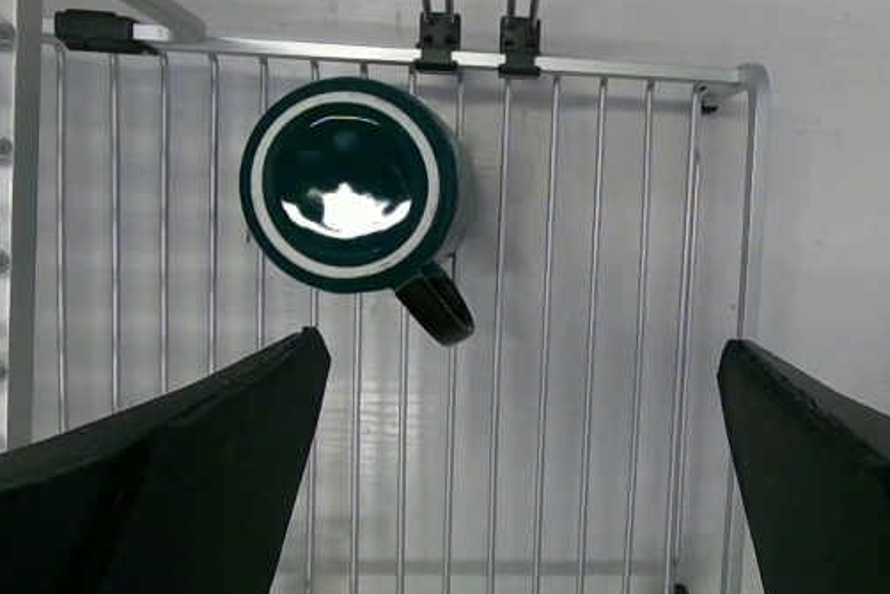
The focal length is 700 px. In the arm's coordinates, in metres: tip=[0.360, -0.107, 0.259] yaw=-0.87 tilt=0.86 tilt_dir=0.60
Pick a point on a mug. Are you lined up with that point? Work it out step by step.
Mug: at (351, 185)
Spot straight below the gripper: (490, 286)
Gap right in the picture ~ -0.055 m
Gap up in the picture ~ 0.045 m
Picture right, in the arm's axes = (cos(yaw), sin(yaw)) = (cos(-0.87), sin(-0.87)) = (0.645, -0.764)
Picture up, in the arm's axes = (-sin(yaw), cos(yaw)) = (0.764, 0.645)
Move = gap right * picture right + gap up * picture up = -0.055 * (0.645, -0.764) + 0.045 * (0.764, 0.645) = (-0.001, 0.071) m
Target = tip + move = (0.360, -0.107) + (-0.001, 0.071) = (0.359, -0.036) m
Length of the move = sqrt((-0.001)**2 + 0.071**2) = 0.071 m
Lined up (within 0.02 m)? 0.071 >= 0.02, so no
